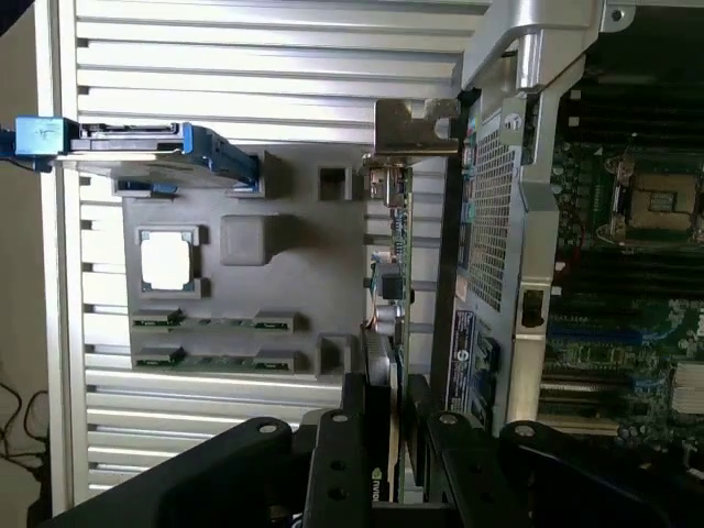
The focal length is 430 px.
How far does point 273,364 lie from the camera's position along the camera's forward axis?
1.236 feet

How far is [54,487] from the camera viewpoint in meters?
0.435

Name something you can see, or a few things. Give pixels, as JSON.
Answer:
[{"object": "gpu", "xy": [392, 275]}]

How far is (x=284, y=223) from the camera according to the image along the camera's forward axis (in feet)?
1.176

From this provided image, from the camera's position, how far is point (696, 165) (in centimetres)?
35.1

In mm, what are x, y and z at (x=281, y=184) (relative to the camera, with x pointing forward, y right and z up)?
(382, -62, 75)

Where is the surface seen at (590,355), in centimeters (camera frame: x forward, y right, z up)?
(37.5, 20.9, -7.6)

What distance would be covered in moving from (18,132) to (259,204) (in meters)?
0.183

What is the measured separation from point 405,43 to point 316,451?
0.365 metres

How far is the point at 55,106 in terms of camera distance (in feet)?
1.276

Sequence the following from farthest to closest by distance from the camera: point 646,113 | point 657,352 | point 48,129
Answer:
point 657,352
point 646,113
point 48,129

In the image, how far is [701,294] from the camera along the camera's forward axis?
14.23 inches

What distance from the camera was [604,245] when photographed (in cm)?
36.1

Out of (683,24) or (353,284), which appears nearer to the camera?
(683,24)

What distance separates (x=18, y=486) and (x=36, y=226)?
0.807 m

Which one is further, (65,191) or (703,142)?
(65,191)

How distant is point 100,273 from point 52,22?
0.227m

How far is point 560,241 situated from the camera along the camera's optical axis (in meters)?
0.363
